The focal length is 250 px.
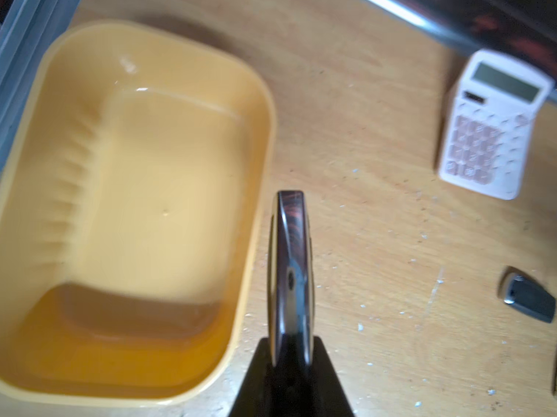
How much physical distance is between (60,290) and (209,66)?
0.22 m

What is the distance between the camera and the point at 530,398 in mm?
309

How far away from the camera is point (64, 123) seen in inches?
7.48

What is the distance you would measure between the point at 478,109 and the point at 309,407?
1.232ft

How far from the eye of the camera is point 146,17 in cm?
25.4

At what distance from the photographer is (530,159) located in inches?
13.42

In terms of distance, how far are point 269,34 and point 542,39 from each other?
1.210 feet

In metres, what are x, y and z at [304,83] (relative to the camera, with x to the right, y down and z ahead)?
(0.031, -0.135, 0.284)

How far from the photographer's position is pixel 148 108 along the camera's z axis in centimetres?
24.1

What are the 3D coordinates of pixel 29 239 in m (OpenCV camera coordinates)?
(-0.179, 0.021, 0.182)

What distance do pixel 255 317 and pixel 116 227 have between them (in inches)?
5.96

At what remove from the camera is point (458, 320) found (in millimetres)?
297

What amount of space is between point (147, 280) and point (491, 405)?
1.386 feet

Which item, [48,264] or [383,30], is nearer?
[48,264]

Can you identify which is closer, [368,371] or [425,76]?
[368,371]

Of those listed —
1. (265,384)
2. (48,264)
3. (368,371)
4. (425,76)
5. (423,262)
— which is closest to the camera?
(265,384)

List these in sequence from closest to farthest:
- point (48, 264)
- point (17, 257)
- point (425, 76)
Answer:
point (17, 257) → point (48, 264) → point (425, 76)

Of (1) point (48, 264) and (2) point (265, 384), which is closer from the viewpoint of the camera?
(2) point (265, 384)

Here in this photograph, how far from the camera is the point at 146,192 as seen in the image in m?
0.23

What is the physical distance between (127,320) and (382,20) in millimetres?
428

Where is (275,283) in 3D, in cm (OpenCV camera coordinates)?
(-0.1, 2.1, 7.2)

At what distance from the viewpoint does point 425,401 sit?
0.917 ft

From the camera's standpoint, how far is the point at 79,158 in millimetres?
209
